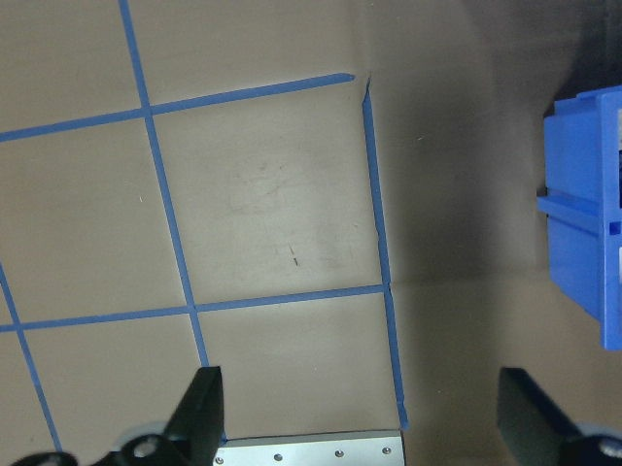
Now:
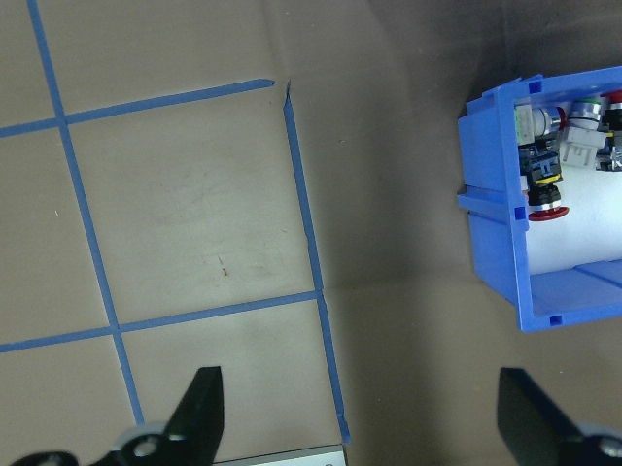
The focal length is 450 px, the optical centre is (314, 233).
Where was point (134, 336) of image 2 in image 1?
[209, 316]
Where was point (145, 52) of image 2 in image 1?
[227, 45]
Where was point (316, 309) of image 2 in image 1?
[382, 301]
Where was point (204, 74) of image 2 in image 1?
[285, 67]
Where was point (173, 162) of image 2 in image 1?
[251, 154]
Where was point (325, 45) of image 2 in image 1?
[409, 38]
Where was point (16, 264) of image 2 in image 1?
[103, 244]
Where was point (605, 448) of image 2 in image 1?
on the gripper
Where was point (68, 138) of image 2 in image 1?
[153, 128]
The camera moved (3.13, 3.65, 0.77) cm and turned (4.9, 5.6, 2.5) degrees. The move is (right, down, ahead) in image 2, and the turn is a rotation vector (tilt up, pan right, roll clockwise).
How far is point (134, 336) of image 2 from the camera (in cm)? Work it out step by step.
In image 1: (209, 316)
Lens distortion: small
Without the rotation = (209, 316) rotated by (-4.9, -5.6, -2.5) degrees = (163, 365)
Parallax in x = 163 - 134 = 29 px
Pixels from centre = 163 - 314 = -151 px
Depth = (focal length * move right - pixels from centre * move ahead) / parallax = (450 * 3.13 - (-151) * 0.77) / 29 = (1408.5 - (-116.27)) / 29 = 1524.77 / 29 = 52.6 cm
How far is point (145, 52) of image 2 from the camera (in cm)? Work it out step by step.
In image 1: (227, 45)
Lens distortion: small
Without the rotation = (227, 45) rotated by (-4.9, -5.6, -2.5) degrees = (177, 90)
Parallax in y = 90 - 52 = 38 px
Pixels from centre = 90 - 233 = -143 px
Depth = (focal length * move down - pixels from centre * move ahead) / parallax = (450 * 3.65 - (-143) * 0.77) / 38 = (1642.5 - (-110.11)) / 38 = 1752.61 / 38 = 46.1 cm
